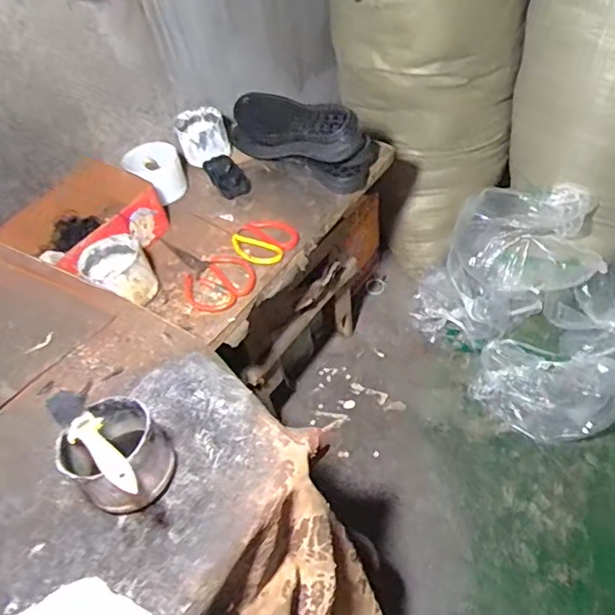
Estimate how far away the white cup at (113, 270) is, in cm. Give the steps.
Endpoints: (81, 252), (158, 289)
Actual size ≈ 12.7 cm
Size in the image = √((158 − 81)² + (289 − 252)²) = 85 px
Focal length ≈ 530 px
Depth = focal length × actual size ÷ size in the image = 530 × 12.7 ÷ 85 = 79.2 cm
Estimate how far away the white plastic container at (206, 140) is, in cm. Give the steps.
Endpoints: (183, 111), (201, 168)
Actual size ≈ 10.9 cm
Size in the image = √((201 − 183)² + (168 − 111)²) = 60 px
Depth = focal length × actual size ÷ size in the image = 530 × 10.9 ÷ 60 = 96.3 cm
